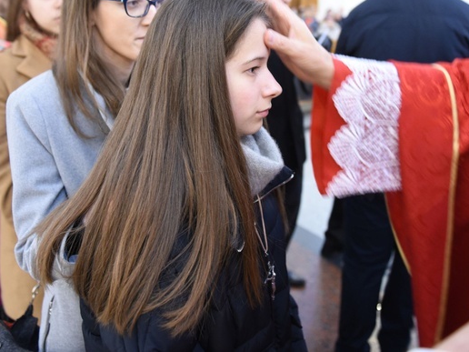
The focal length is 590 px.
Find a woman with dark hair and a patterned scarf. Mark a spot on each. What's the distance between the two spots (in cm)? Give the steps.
Woman with dark hair: pixel (7, 79), depth ≈ 157.8 cm
Patterned scarf: pixel (38, 36), depth ≈ 169.9 cm
Gap in the image plane ≈ 13.8 cm
Depth gap = 169.9 - 157.8 = 12.1 cm
Straight-line distance = √(gap in the image plane² + depth gap²) = √(13.8² + 12.1²) = 18.4 cm
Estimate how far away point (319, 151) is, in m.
1.498
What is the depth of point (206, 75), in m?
1.162
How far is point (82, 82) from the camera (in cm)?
141.0
